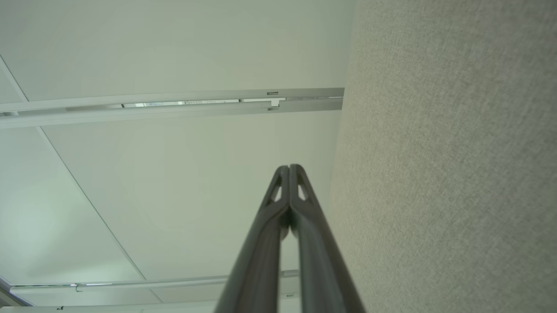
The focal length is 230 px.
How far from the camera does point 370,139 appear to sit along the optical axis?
27.3 cm

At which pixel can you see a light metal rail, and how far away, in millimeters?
[172,106], 698 millimeters

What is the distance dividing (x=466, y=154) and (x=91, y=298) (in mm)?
1753

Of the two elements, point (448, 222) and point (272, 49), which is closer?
point (448, 222)

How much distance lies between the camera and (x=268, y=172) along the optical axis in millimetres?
865

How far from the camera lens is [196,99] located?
698 millimetres

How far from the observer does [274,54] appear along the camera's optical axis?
64.2cm

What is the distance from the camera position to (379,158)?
0.830 ft

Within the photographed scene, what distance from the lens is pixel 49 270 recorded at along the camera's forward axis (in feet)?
3.566

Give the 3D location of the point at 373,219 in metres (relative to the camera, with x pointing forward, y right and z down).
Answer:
(0.275, 0.116, 0.077)

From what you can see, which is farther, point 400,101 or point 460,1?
point 400,101

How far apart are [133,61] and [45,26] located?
23.0 cm

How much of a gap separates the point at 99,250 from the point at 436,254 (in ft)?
4.274

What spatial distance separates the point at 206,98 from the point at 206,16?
0.221 metres

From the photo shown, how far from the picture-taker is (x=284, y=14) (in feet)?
1.919

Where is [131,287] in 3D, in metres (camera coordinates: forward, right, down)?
(1.182, -0.763, 0.687)

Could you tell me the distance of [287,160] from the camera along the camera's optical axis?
2.753 ft
